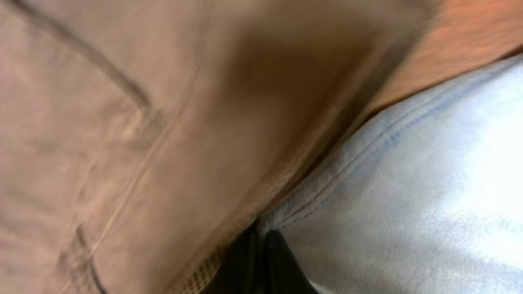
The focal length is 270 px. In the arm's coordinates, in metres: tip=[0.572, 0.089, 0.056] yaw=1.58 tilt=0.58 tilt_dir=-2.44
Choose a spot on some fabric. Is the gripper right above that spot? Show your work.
Fabric: pixel (400, 223)
Spot straight below the gripper: (291, 214)
Offset right in the picture ≈ 0.050 m
Offset up in the picture ≈ 0.000 m
Picture right, in the arm's axes = (cos(yaw), sin(yaw)) = (cos(1.58), sin(1.58)) = (-0.009, 1.000)
Picture up, in the arm's axes = (-sin(yaw), cos(yaw)) = (-1.000, -0.009)
Move = offset right × picture right + offset up × picture up = 0.050 × (-0.009, 1.000) + 0.000 × (-1.000, -0.009) = (0.000, 0.050) m
Goal = tip + move = (0.572, 0.089) + (0.000, 0.050) = (0.572, 0.139) m
Length of the move = √(0.000² + 0.050²) = 0.050 m
Lined up (within 0.02 m)? 0.050 ≥ 0.02, so no
